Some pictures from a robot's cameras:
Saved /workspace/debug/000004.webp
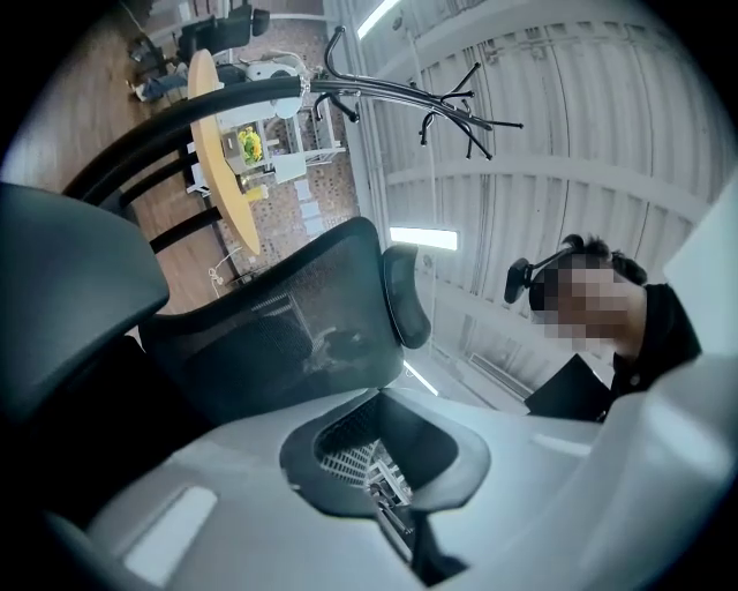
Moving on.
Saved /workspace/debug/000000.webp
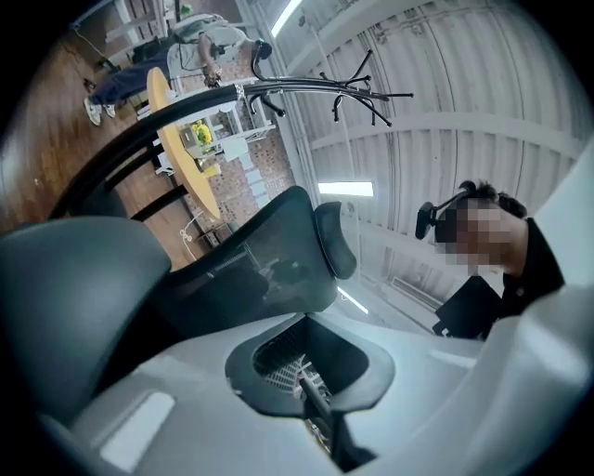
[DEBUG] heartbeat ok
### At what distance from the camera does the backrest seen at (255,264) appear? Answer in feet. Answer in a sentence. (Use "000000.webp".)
It's roughly 1.2 ft from the lens.

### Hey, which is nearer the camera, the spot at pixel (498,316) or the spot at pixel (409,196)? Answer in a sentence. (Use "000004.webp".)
It looks like the spot at pixel (498,316) is nearer.

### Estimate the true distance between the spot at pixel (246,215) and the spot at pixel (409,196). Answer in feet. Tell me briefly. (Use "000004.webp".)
Best guess: 7.3 ft.

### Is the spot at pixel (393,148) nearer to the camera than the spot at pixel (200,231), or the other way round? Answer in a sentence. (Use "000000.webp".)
The spot at pixel (393,148) sits closer.

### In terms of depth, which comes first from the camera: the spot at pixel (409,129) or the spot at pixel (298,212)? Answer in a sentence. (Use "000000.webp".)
The closer one is the spot at pixel (298,212).

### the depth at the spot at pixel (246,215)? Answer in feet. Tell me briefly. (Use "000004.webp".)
2.2 ft, roughly.

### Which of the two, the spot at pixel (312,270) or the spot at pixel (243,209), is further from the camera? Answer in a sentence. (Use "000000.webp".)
My answer is the spot at pixel (243,209).

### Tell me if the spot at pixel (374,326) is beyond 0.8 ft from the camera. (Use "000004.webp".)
yes

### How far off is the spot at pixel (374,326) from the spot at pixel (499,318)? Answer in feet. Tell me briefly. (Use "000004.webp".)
About 6.6 ft, straight-line.

